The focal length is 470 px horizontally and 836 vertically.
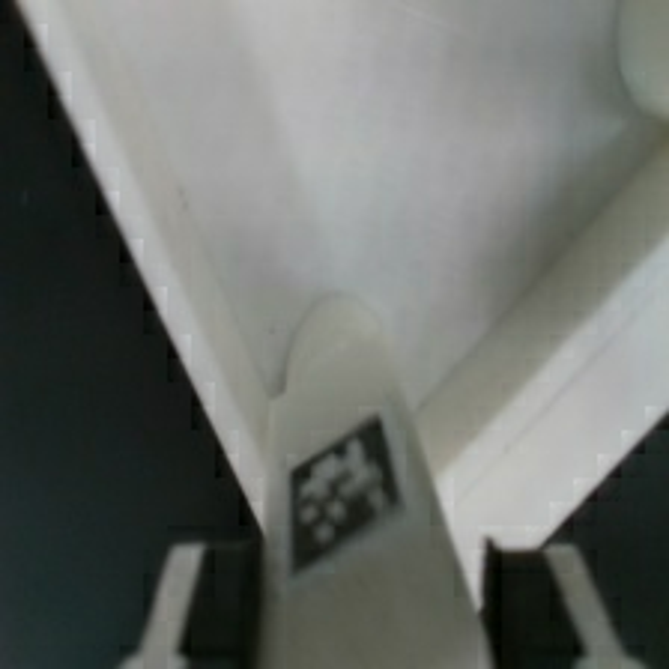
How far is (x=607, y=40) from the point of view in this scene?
0.444 feet

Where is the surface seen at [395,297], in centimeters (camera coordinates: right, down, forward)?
(1.7, -0.6, 14.3)

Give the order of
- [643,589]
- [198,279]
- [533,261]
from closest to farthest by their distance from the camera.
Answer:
[198,279] → [533,261] → [643,589]

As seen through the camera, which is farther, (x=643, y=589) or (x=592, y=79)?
(x=643, y=589)

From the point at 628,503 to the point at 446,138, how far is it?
0.099 meters

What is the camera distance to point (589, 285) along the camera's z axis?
0.424ft

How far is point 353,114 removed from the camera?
0.438 feet

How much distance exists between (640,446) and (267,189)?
13.3cm

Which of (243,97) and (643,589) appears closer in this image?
(243,97)

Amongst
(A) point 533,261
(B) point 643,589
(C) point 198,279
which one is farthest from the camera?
(B) point 643,589

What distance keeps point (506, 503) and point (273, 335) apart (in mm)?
71

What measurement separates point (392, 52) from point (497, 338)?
2.24 inches

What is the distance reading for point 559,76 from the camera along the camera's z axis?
136mm

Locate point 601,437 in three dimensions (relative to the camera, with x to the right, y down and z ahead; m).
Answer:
(0.070, 0.016, 0.127)

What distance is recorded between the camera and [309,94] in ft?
0.432

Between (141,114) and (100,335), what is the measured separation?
4.1 cm

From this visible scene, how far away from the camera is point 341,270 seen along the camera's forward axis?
0.141m

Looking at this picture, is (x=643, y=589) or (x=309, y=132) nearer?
(x=309, y=132)

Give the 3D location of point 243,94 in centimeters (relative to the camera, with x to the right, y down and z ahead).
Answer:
(-2.6, -3.6, 13.0)

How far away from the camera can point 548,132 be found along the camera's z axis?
139 millimetres

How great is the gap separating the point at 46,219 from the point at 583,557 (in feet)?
0.599

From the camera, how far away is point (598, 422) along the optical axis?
126mm

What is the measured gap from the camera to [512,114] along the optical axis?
0.137 m
